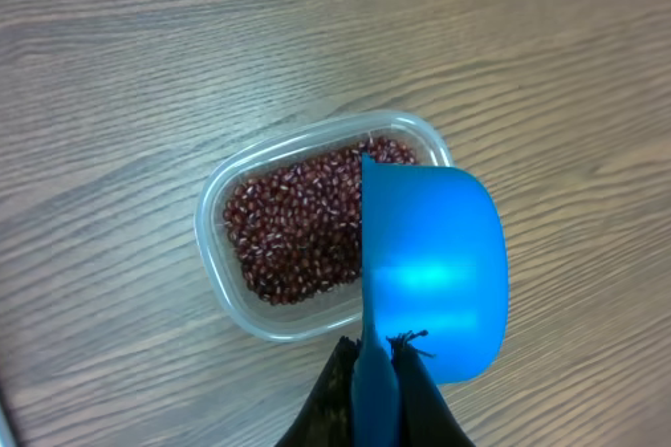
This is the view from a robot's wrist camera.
In camera coordinates, the bowl at [287, 322] has a depth of 259 mm.
Compared with the fingertips, the bowl at [287, 322] sits off to the side by 61 mm left.
